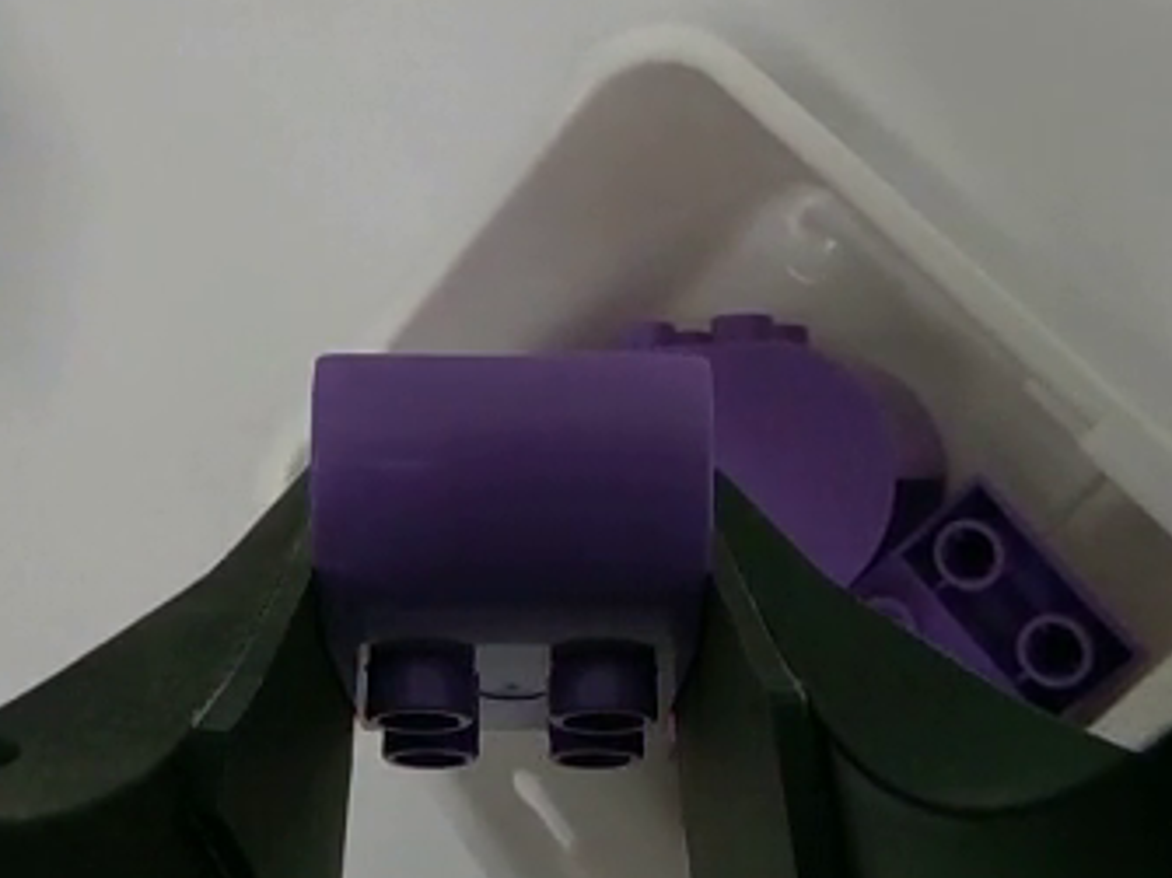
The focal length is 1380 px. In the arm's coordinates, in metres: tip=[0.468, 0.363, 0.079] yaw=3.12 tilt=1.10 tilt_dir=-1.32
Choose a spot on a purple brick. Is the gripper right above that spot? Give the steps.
Purple brick: at (509, 470)
Going straight down, the gripper lands at: (773, 512)
Error right in the image ≈ 0.019 m (as if seen from straight overhead; perspective puts the point's pixel left of the landing spot)
Error up in the image ≈ 0.000 m
Image right, in the arm's axes = (cos(yaw), sin(yaw)) = (cos(3.12), sin(3.12)) = (-1.000, 0.022)
Image up, in the arm's axes = (-sin(yaw), cos(yaw)) = (-0.022, -1.000)
Move = error right × image right + error up × image up = 0.019 × (-1.000, 0.022) + 0.000 × (-0.022, -1.000) = (-0.019, 0.000) m
New position = tip + move = (0.468, 0.363) + (-0.019, 0.000) = (0.449, 0.363) m
Distance to move = √((-0.019)² + 0.000²) = 0.019 m
Lined up (within 0.02 m)? 0.019 < 0.02, so yes
